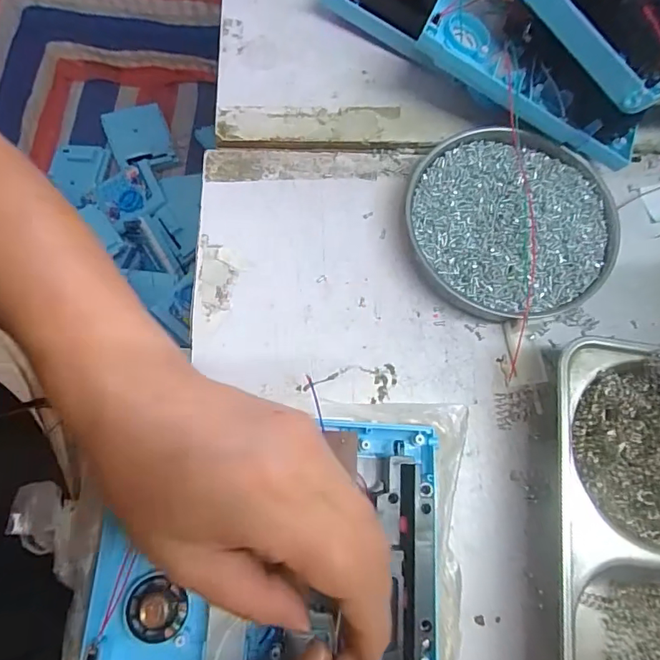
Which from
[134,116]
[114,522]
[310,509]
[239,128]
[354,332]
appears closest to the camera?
[310,509]

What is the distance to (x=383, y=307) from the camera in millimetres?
314

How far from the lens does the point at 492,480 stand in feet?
0.939

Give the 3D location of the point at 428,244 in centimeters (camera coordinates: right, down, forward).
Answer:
(6.7, -5.7, 32.0)

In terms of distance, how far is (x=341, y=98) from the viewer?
13.82 inches

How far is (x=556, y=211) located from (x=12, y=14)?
1.204 metres

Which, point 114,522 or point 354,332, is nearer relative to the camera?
point 114,522

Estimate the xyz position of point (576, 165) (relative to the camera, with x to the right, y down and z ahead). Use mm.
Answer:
(170, -114, 329)

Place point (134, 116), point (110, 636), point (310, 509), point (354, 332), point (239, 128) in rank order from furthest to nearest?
1. point (134, 116)
2. point (239, 128)
3. point (354, 332)
4. point (110, 636)
5. point (310, 509)

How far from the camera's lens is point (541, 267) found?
308 millimetres

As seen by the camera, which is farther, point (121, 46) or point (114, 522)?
point (121, 46)

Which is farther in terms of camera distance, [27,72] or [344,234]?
[27,72]

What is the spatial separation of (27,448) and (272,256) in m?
0.204

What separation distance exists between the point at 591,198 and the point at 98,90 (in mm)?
1177

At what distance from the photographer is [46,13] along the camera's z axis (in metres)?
1.011

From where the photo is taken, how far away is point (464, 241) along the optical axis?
32.5 centimetres

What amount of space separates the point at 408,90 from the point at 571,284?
187 mm

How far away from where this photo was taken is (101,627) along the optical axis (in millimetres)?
219

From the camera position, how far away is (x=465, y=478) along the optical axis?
28.6cm

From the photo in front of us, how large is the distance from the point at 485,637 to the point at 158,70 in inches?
50.61

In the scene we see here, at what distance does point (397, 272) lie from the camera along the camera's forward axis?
322mm

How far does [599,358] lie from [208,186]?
0.899 feet

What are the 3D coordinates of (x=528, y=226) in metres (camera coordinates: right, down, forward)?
(0.133, -0.070, 0.320)
